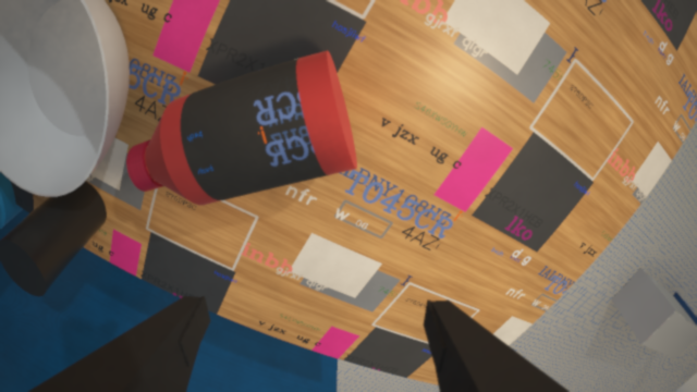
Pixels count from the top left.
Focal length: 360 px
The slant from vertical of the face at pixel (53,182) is 12 deg.
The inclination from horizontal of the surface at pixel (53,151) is 62 deg.
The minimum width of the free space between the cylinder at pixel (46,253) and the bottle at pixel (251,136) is 3.1 inches.
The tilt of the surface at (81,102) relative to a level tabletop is 0 deg.
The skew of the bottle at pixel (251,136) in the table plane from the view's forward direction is 76 deg.
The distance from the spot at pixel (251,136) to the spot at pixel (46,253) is 6.7 inches.
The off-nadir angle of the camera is 29 deg.
